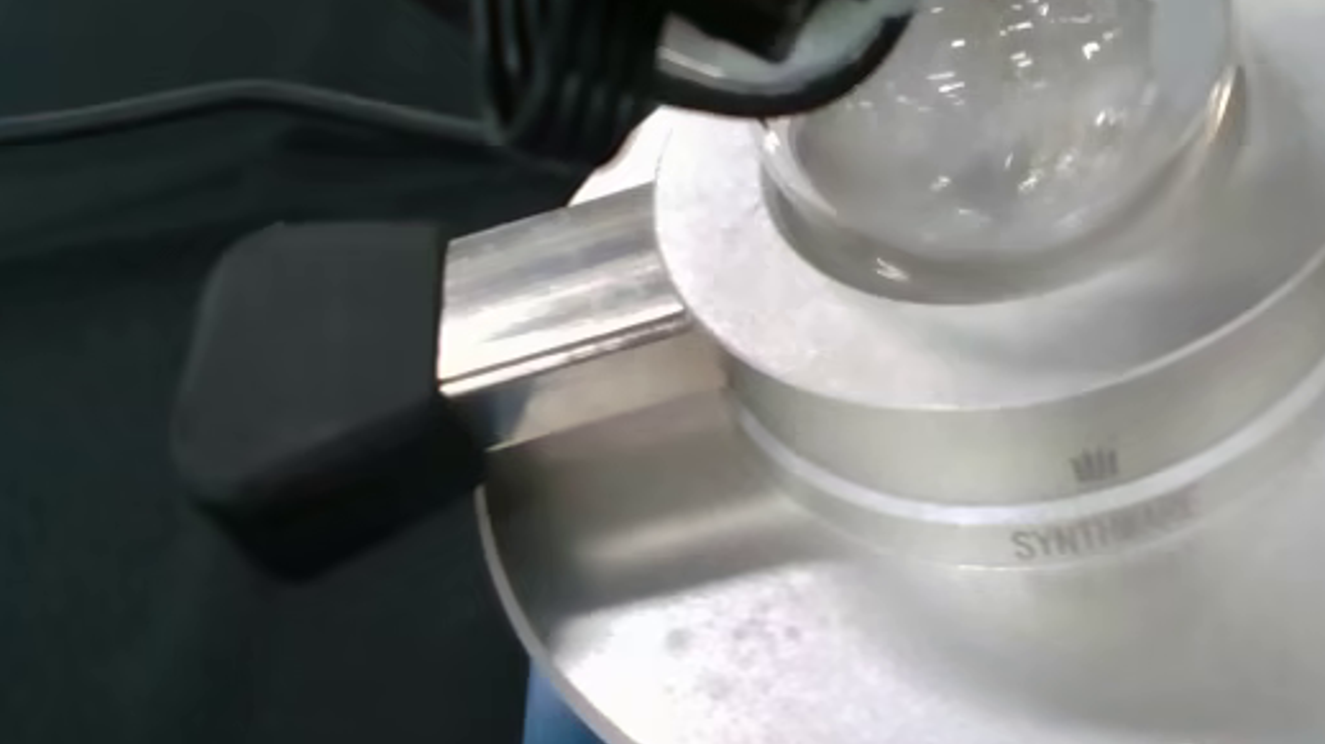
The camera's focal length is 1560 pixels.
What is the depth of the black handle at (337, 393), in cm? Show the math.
Physical span ≈ 2.9 cm
Edge pixels: (174, 420), (436, 377)
Span in the image = √((436 − 174)² + (420 − 377)²) = 266 px
Distance = focal length × physical span ÷ span in the image = 1560 × 2.9 ÷ 266 = 17.0 cm
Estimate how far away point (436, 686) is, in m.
0.291
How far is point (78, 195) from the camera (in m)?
0.415
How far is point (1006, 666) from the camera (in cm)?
15.9
